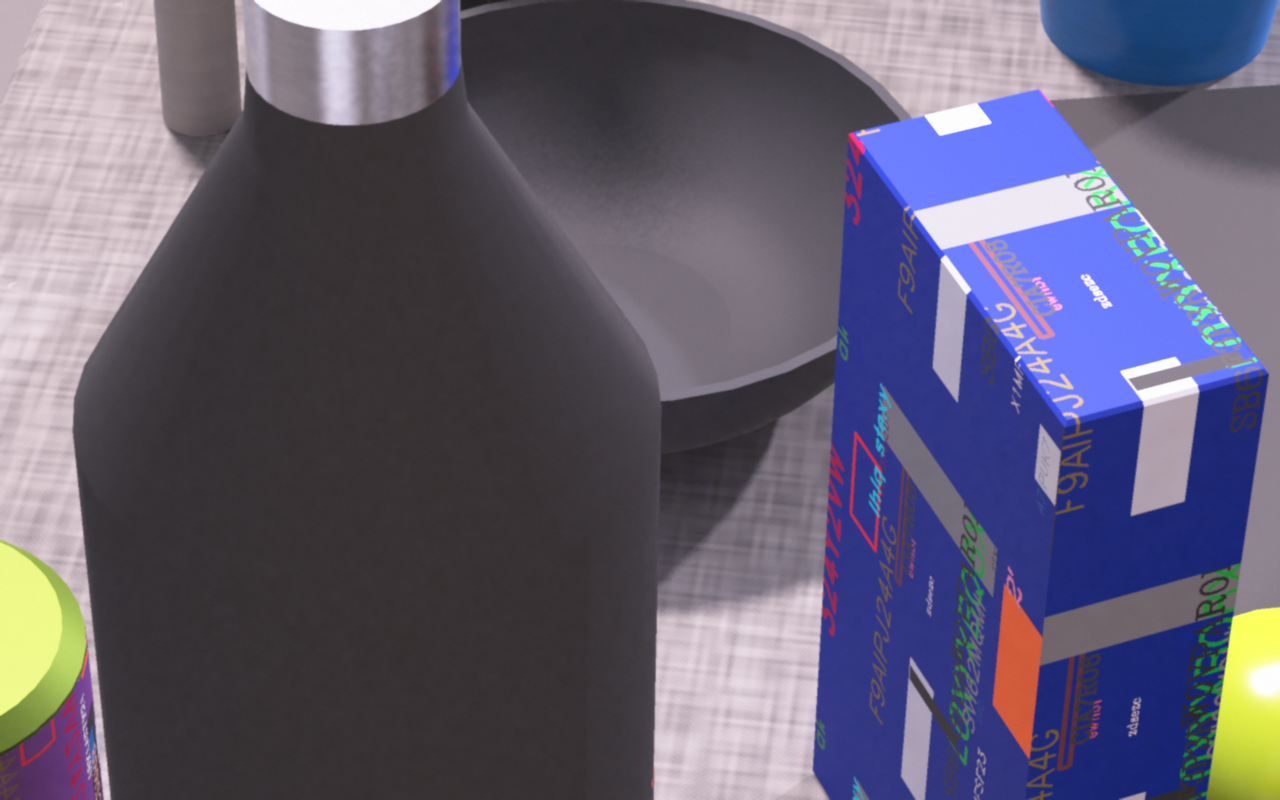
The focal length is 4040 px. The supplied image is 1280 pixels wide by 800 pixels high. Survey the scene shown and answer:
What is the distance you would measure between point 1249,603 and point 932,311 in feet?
0.648

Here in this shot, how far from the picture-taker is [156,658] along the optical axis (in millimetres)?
596

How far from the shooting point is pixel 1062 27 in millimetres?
1070

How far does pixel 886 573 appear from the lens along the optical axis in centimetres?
79.9

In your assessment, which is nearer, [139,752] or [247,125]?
[247,125]

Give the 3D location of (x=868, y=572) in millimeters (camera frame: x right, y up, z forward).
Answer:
(46, -34, 808)

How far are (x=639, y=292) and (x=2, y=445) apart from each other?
6.28 inches

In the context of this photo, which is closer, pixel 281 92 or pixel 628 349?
pixel 281 92

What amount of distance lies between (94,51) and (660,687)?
11.07 inches

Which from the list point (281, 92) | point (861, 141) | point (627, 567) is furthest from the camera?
point (861, 141)

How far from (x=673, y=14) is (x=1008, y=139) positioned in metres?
0.264

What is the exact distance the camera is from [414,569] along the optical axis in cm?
57.2

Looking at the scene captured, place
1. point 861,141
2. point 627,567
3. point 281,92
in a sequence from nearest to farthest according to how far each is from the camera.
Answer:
point 281,92, point 627,567, point 861,141

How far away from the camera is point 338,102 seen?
551mm

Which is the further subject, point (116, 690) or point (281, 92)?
point (116, 690)

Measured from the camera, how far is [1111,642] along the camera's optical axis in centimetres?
73.8

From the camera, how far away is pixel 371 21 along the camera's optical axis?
54.5cm

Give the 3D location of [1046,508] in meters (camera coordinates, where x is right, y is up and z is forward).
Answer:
(0.072, -0.019, 0.713)

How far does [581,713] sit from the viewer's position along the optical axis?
60.6 centimetres

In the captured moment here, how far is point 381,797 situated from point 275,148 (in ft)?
0.333

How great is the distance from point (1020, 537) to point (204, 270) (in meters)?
0.208

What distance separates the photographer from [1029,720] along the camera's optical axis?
745mm

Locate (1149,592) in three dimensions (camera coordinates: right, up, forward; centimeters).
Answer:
(9.2, -3.5, 73.3)
